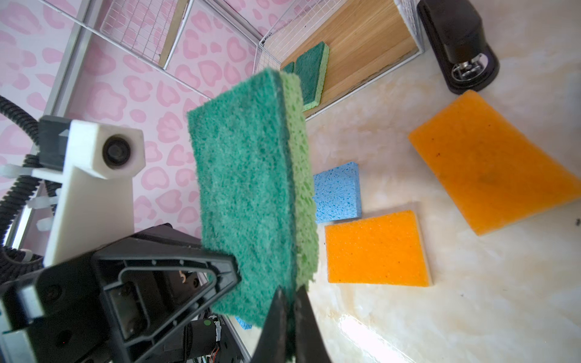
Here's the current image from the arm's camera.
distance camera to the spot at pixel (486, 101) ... 8.1 in
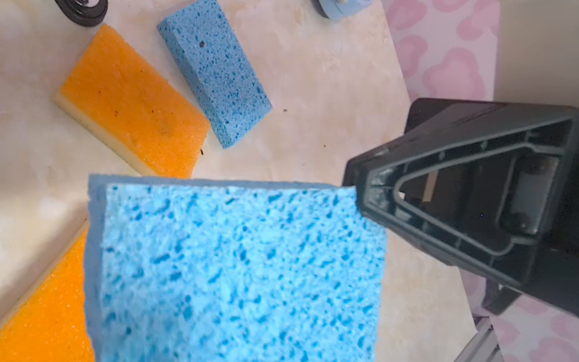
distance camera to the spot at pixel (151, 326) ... 4.1 in
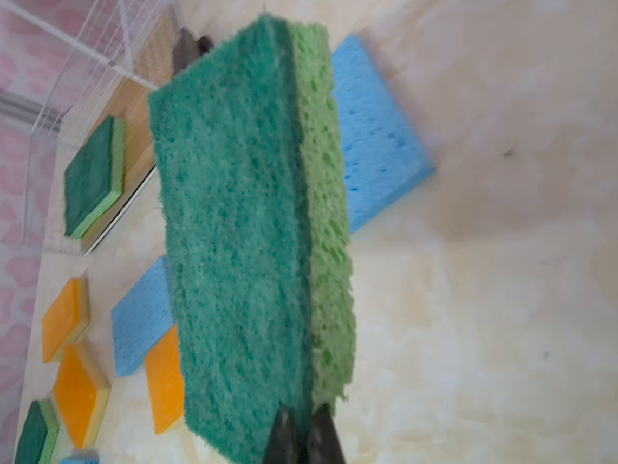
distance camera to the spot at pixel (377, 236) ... 9.5 in
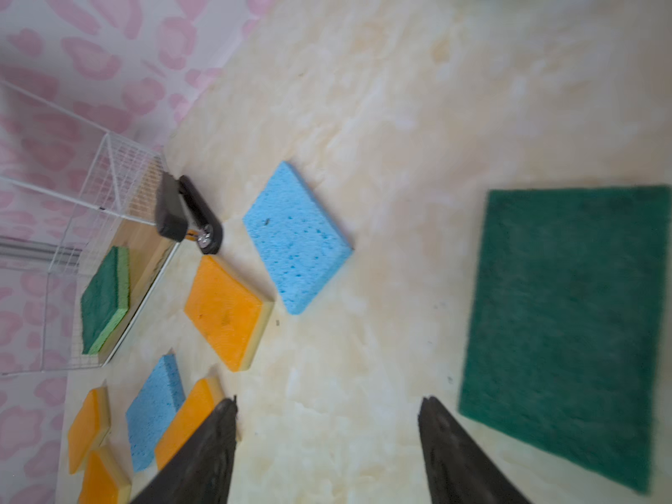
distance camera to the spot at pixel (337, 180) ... 9.9 in
